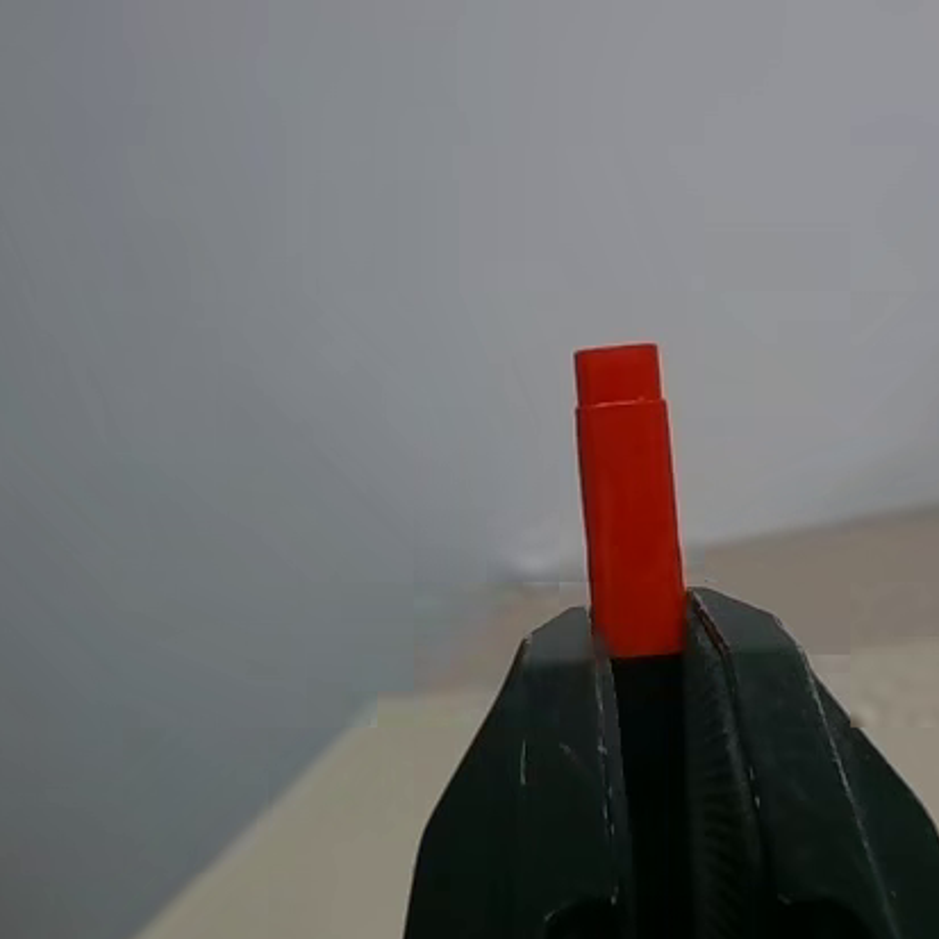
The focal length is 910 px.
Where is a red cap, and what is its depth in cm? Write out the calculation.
Pixel: (626, 487)
Edges: (615, 346), (643, 656)
Apparent size = √((643 - 615)² + (656 - 346)²) = 311 px
Real size ≈ 3.4 cm
Distance from the camera = focal length × real size / apparent size = 910 × 3.4 / 311 = 9.9 cm
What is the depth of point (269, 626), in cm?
82.2
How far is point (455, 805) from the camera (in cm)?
6.7
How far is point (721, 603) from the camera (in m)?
0.09
